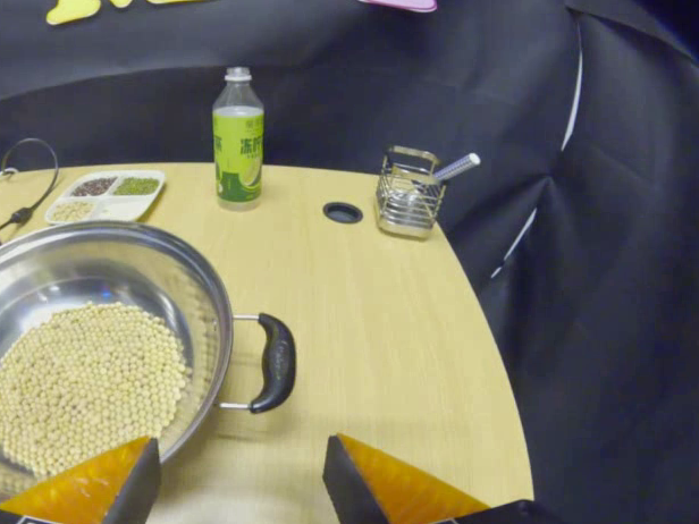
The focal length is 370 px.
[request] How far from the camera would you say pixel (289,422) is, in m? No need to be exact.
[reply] Looks like 0.25 meters.
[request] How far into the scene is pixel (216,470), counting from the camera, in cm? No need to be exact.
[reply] The depth is 20 centimeters.
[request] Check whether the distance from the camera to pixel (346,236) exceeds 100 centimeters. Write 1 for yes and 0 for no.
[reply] 0
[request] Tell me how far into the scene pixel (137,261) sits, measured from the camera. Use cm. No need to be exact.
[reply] The depth is 28 centimeters.
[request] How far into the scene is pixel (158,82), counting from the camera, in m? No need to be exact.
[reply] Maybe 0.53 meters.
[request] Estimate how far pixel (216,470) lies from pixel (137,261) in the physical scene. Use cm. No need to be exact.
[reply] Just about 21 centimeters.
